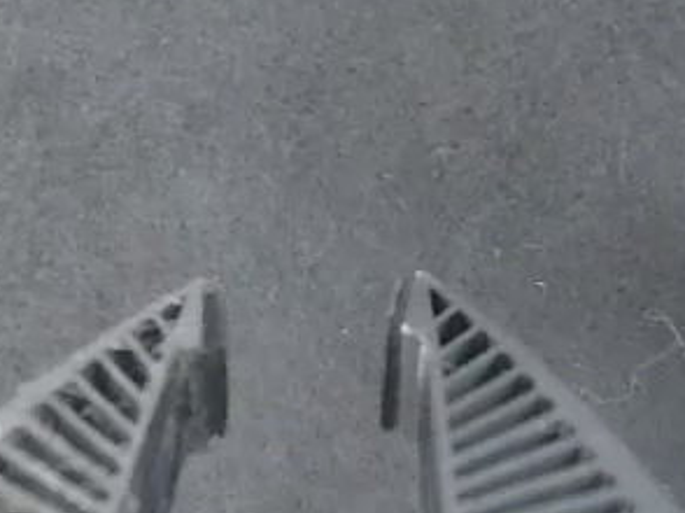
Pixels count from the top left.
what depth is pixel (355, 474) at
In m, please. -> 0.183
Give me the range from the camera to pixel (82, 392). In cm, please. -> 11.0
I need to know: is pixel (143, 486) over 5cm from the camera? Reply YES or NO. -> YES
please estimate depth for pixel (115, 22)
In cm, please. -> 20.4
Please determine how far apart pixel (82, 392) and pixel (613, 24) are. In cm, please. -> 11.8
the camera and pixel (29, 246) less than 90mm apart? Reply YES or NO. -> NO
